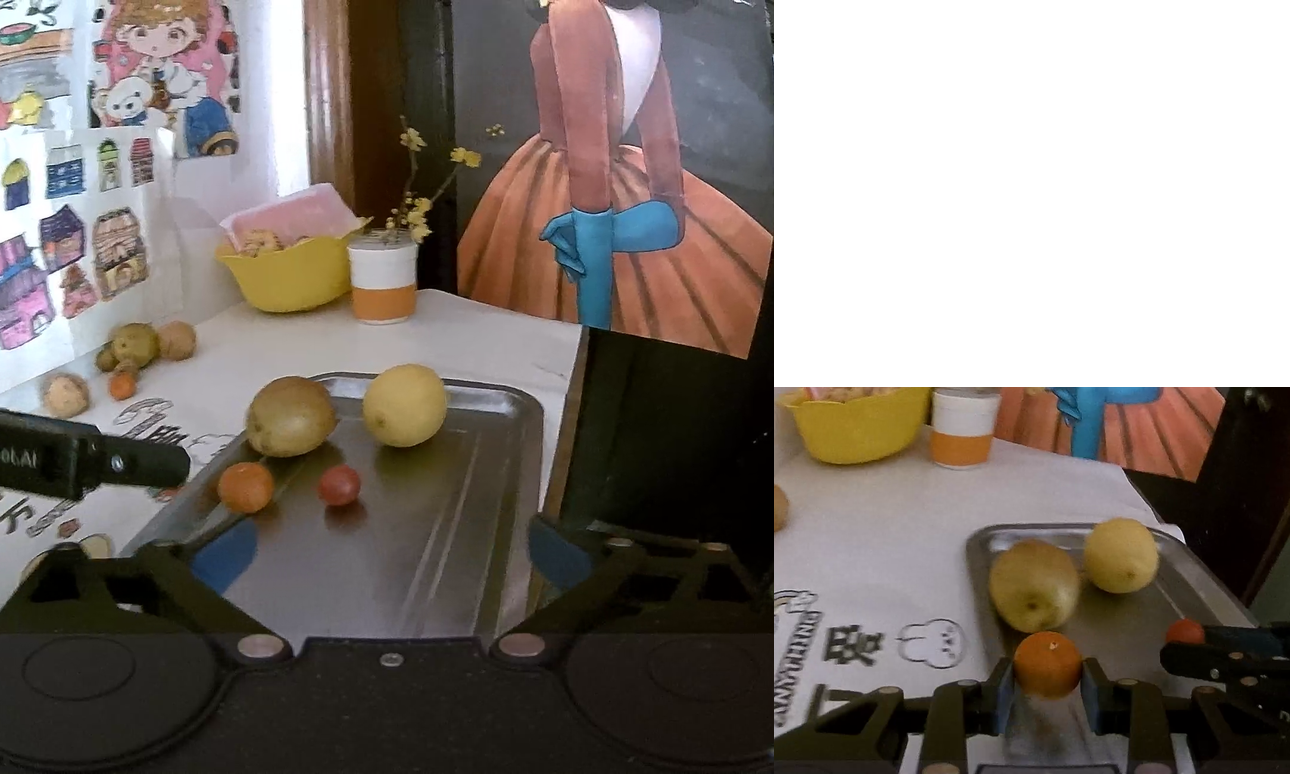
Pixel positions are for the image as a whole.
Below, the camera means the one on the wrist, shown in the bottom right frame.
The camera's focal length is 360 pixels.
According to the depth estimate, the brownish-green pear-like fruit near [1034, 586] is 20.3cm from the camera.
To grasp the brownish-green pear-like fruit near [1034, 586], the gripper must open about 5.7cm.
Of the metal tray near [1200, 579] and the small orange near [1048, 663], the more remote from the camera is the metal tray.
